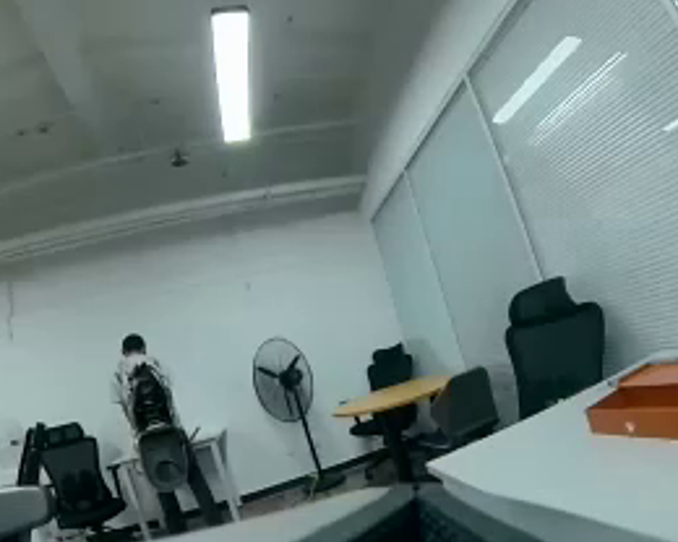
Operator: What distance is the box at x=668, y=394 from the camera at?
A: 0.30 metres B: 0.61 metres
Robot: B
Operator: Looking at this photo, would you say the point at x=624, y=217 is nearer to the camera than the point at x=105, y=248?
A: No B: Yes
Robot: B
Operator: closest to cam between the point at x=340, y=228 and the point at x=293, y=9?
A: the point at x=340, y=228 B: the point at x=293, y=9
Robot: B
